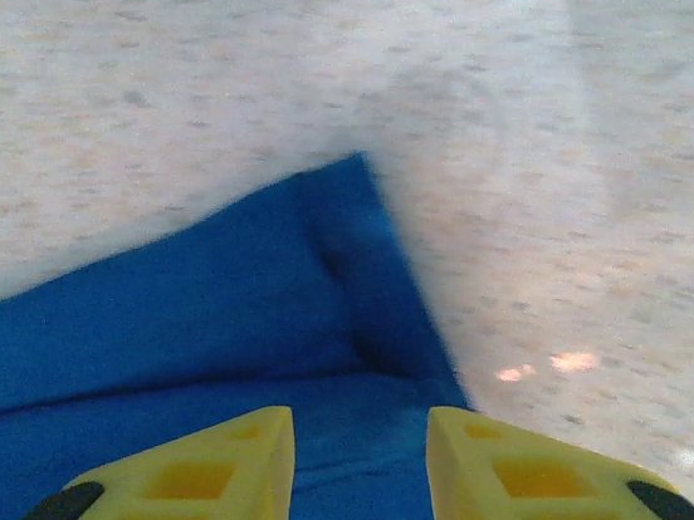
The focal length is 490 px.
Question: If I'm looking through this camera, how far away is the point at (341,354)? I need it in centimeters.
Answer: approximately 15.6 centimeters

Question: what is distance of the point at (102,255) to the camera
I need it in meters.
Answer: approximately 0.160 meters

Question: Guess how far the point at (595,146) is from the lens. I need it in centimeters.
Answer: approximately 13.5 centimeters

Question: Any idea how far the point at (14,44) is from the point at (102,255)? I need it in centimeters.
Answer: approximately 6.7 centimeters

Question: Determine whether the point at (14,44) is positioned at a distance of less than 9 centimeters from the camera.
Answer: no

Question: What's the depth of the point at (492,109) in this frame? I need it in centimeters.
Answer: approximately 13.5 centimeters

